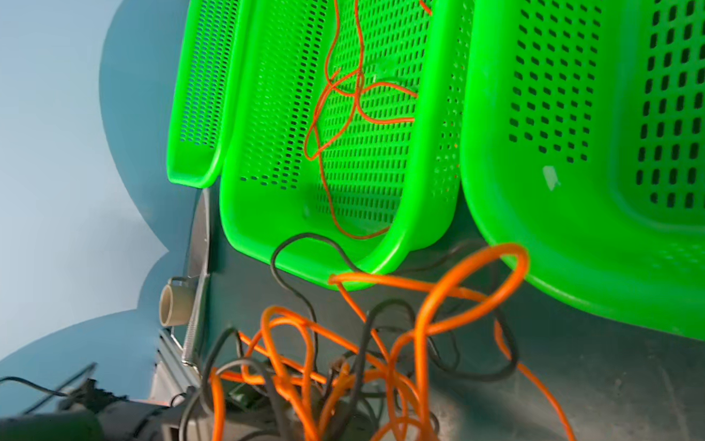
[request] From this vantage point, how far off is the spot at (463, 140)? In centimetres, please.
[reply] Roughly 18.2 cm from the viewpoint.
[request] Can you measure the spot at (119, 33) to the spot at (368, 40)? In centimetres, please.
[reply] It's about 56.2 cm.
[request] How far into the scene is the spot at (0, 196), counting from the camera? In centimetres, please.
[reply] The camera is 55.6 cm from the spot at (0, 196).
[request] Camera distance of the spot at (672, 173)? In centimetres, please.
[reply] Estimated at 21.0 cm.
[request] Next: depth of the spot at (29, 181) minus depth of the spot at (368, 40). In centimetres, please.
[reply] My estimate is 19.3 cm.
